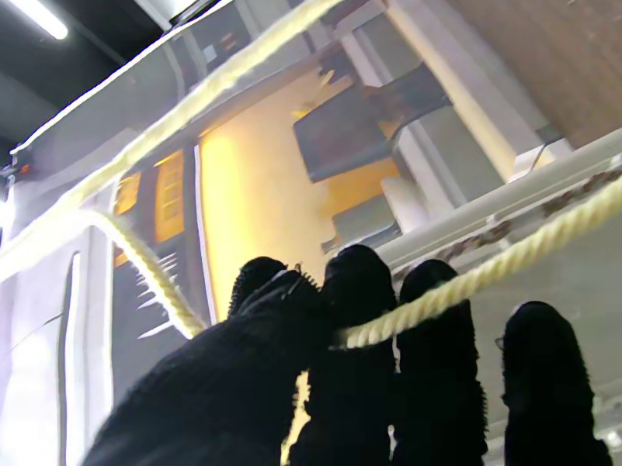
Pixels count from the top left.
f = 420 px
Query: What's the camera depth reading for point (x=232, y=268)?
Result: I'd estimate 64.7 centimetres.
Query: What's the camera depth reading for point (x=285, y=160)?
Result: I'd estimate 72.7 centimetres.
Query: What's the camera depth reading for point (x=162, y=87)?
Result: I'd estimate 103.8 centimetres.
Query: What's the camera depth reading for point (x=283, y=189)?
Result: I'd estimate 69.0 centimetres.
Query: What's the camera depth reading for point (x=175, y=215)?
Result: I'd estimate 75.9 centimetres.
Query: What's the camera depth reading for point (x=360, y=188)?
Result: I'd estimate 63.6 centimetres.
